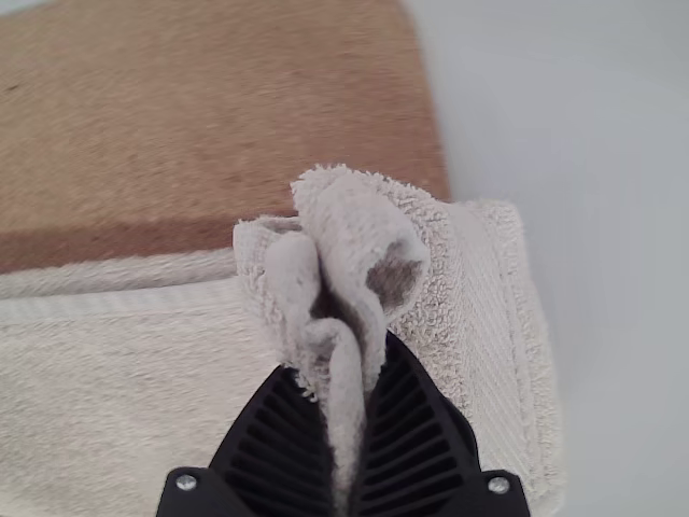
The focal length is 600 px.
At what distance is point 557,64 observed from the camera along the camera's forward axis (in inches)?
9.07

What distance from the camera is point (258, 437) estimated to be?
4.46 inches

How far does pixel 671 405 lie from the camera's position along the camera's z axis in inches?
8.48

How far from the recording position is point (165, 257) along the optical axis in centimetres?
20.1

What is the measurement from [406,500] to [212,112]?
16.3 centimetres

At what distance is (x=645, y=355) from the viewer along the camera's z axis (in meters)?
0.217

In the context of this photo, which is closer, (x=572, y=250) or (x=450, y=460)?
(x=450, y=460)

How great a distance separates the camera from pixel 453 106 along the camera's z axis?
0.731 feet

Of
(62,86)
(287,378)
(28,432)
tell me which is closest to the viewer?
(287,378)

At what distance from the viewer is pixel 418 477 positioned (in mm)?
102

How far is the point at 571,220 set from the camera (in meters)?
0.222

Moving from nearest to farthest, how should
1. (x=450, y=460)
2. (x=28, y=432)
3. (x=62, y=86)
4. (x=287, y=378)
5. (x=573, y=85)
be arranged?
(x=450, y=460), (x=287, y=378), (x=28, y=432), (x=62, y=86), (x=573, y=85)

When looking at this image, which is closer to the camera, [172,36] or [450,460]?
[450,460]

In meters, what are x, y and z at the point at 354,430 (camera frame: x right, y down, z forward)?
(0.001, 0.033, 0.122)

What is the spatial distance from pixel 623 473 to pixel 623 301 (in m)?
0.073

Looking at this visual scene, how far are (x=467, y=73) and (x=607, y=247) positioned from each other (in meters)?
0.091

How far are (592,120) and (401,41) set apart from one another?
0.290ft

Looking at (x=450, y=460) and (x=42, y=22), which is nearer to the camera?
(x=450, y=460)

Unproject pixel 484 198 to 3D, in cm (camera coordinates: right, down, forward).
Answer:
(5.0, -2.8, 21.9)

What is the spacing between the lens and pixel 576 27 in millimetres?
234

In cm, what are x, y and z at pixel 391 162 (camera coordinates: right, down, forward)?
(1.4, -4.0, 21.4)

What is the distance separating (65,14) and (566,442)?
0.279 metres

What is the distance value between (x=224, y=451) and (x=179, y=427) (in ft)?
0.282
